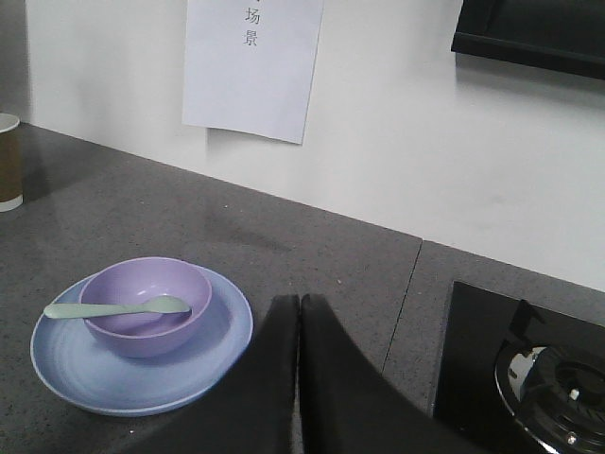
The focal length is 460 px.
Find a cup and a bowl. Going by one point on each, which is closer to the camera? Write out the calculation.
Cup: pixel (11, 189), depth ~ 69.2 cm
Bowl: pixel (133, 281), depth ~ 55.4 cm
Compare the depths: 55.4 < 69.2
Closer to the camera: bowl
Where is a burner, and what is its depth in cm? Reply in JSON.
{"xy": [551, 387], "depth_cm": 47.7}
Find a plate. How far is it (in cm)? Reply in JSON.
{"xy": [97, 380], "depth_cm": 45.4}
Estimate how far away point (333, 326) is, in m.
0.098
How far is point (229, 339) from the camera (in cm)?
52.0
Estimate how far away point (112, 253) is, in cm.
64.7
